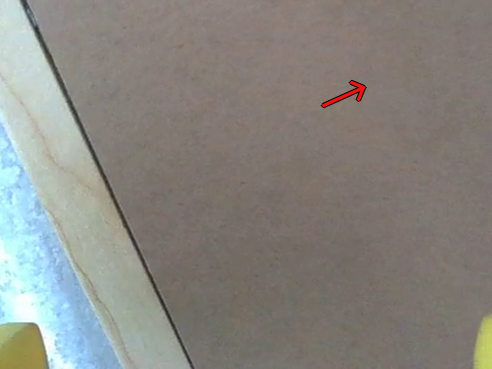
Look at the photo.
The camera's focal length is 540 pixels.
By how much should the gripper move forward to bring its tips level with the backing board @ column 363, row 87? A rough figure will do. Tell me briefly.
About 7 cm, forward only.
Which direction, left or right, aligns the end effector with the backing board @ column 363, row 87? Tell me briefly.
Pretty sure it's right.
